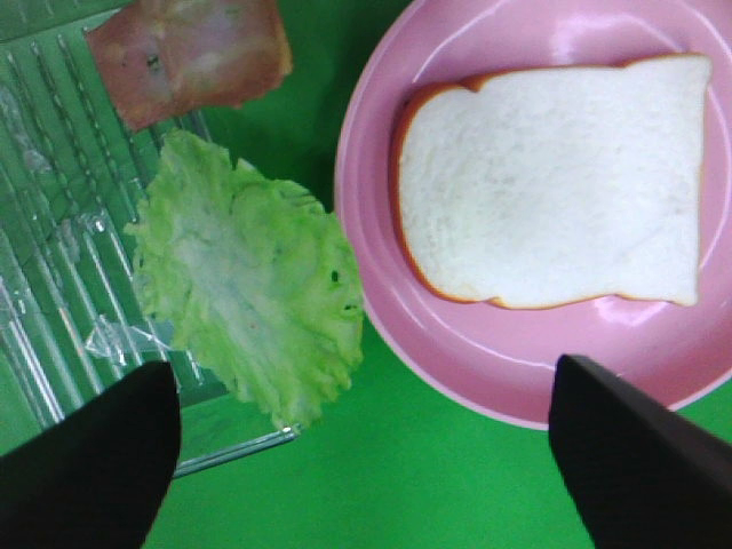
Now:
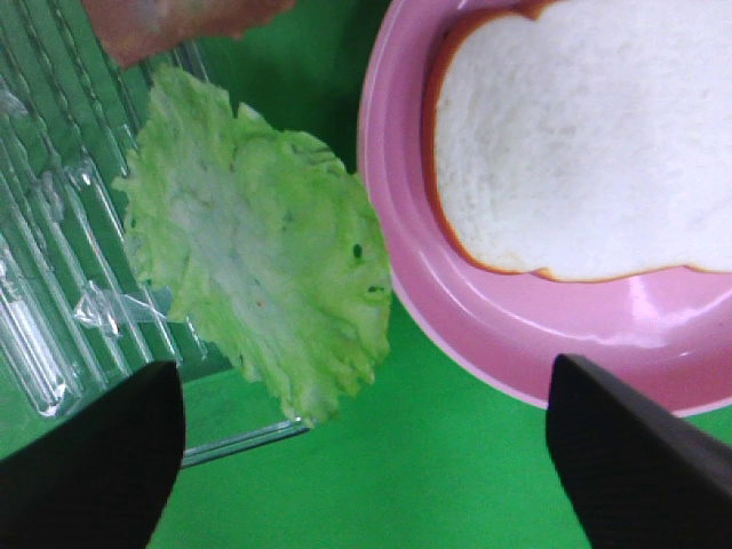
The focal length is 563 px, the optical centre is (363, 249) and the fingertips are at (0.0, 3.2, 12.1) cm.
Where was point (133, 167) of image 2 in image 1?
[142, 214]
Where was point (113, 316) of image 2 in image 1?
[121, 346]
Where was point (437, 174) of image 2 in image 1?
[402, 217]
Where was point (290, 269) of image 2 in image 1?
[279, 294]
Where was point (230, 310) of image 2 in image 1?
[226, 335]
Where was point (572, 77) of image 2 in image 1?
[509, 137]
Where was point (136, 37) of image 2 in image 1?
[147, 106]
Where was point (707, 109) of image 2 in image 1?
[622, 162]
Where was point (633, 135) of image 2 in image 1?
[562, 184]
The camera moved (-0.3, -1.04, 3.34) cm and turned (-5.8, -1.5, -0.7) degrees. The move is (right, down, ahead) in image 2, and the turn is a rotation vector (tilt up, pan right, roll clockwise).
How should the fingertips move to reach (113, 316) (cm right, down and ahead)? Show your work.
Same point in image 1: (121, 346)
Lens distortion: small
Without the rotation = (121, 346) rotated by (5.8, 1.5, 0.7) degrees = (140, 285)
Shift in y = 285 - 316 = -31 px
Pixels from centre = 285 - 249 = 36 px
Depth = (focal length * move down - pixels from centre * move ahead) / shift = (563 * (-1.04) - 36 * 3.34) / (-31) = (-585.52 - 120.24) / (-31) = -705.76 / (-31) = 22.8 cm
Right of the camera = (x - centre x) * depth / focal length = (113 - 363) * 22.8 / 563 = -10.1 cm
Down from the camera = (y - centre y) * depth / focal length = (316 - 249) * 22.8 / 563 = 2.7 cm
From the fingertips = (right, down, depth) - fingertips = (-10.1, 2.7, 22.8) - (0.0, 3.2, 12.1) = (-10.1, -0.5, 10.7) cm
Would the fingertips close on that exact spot? no
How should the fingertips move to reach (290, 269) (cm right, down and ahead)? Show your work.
Same point in image 1: (279, 294)
Lens distortion: small
Without the rotation = (279, 294) rotated by (5.8, 1.5, 0.7) degrees = (294, 236)
Shift in y = 236 - 269 = -33 px
Pixels from centre = 236 - 249 = -13 px
Depth = (focal length * move down - pixels from centre * move ahead) / shift = (563 * (-1.04) - (-13) * 3.34) / (-33) = (-585.52 - (-43.42)) / (-33) = -542.1 / (-33) = 16.4 cm
Right of the camera = (x - centre x) * depth / focal length = (290 - 363) * 16.4 / 563 = -2.1 cm
Down from the camera = (y - centre y) * depth / focal length = (269 - 249) * 16.4 / 563 = 0.6 cm
From the fingertips = (right, down, depth) - fingertips = (-2.1, 0.6, 16.4) - (0.0, 3.2, 12.1) = (-2.1, -2.6, 4.3) cm
Would the fingertips close on that exact spot? no
